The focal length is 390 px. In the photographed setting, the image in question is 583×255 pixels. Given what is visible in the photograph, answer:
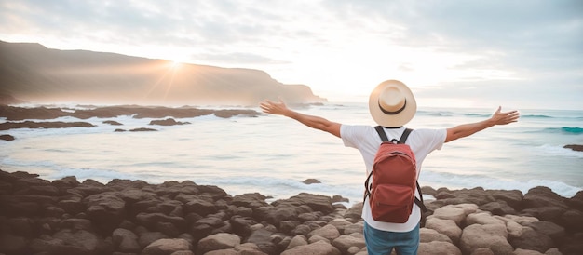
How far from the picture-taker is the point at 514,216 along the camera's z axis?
6.15 m

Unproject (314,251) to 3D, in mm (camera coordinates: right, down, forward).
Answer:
(261, 1420, 4477)

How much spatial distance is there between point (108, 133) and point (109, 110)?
2134 centimetres

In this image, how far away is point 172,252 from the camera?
15.2 ft

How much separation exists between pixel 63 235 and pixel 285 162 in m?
10.6

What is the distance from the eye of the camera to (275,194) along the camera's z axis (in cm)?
977

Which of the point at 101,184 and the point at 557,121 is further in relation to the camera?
the point at 557,121

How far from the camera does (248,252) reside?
14.9 feet

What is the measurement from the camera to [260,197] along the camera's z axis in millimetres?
8320

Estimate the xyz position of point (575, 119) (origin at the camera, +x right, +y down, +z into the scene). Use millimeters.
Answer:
(34982, -976, 48344)

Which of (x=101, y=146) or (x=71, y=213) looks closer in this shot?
(x=71, y=213)

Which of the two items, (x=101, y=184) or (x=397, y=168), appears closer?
(x=397, y=168)

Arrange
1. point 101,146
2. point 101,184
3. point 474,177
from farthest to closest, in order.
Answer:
point 101,146 > point 474,177 > point 101,184

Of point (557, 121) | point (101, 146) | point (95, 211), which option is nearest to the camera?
point (95, 211)

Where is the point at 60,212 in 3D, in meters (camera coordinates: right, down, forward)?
(-3.43, 1.26, 5.82)

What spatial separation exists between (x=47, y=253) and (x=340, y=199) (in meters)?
5.76

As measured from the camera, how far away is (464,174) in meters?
13.2

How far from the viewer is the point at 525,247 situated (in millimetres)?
4973

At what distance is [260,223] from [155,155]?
10.7 m

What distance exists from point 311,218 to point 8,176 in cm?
616

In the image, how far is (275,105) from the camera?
311cm

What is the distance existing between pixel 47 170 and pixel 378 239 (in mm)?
12197

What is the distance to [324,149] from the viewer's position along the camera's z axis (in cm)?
1917
